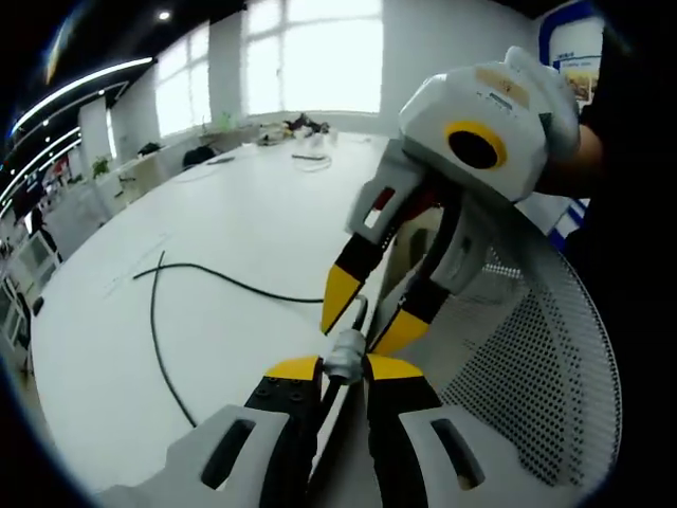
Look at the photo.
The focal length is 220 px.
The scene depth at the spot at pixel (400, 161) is 4.6 inches.
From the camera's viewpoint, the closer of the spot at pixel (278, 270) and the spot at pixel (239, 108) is the spot at pixel (278, 270).
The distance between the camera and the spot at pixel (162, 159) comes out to 42.3 inches.
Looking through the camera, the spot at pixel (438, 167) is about 4.2 inches away.
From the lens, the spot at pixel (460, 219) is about 4.3 inches away.
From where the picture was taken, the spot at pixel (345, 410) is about 8.6 inches away.
